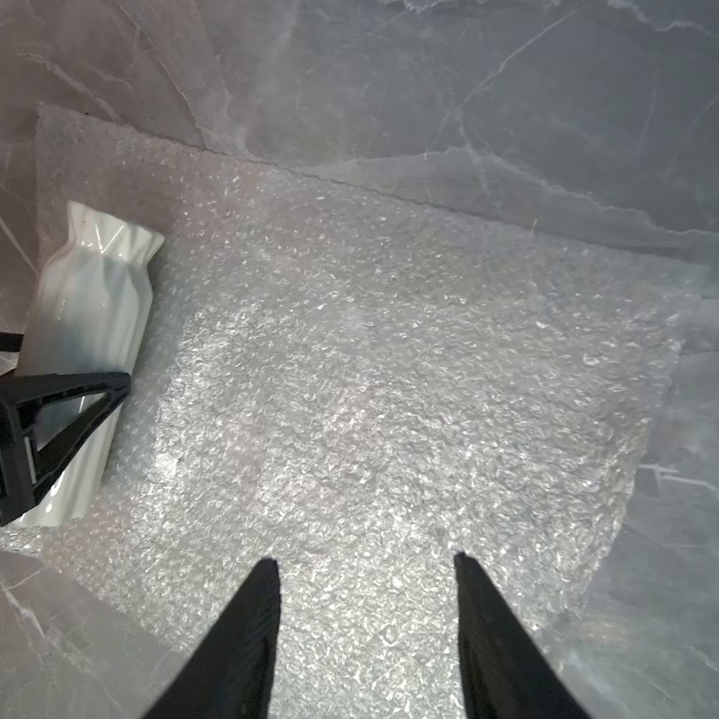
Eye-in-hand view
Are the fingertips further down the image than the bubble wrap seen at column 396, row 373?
Yes

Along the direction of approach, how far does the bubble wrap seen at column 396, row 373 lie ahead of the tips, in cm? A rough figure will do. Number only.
14

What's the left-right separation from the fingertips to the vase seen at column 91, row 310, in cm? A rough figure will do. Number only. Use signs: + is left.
17

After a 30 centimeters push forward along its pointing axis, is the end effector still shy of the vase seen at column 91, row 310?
No

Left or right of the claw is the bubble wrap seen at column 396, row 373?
right

